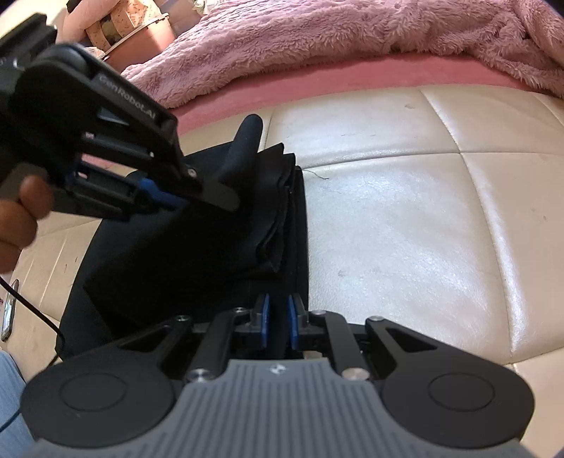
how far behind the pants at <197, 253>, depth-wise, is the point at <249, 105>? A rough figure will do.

7 inches

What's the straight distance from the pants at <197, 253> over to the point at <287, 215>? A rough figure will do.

3 inches

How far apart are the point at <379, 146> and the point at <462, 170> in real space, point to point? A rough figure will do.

3 inches

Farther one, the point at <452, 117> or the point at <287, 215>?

the point at <452, 117>

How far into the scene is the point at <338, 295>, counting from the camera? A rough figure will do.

6 inches

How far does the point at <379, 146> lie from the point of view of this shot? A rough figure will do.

9 inches

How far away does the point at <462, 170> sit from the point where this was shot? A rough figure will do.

7 inches

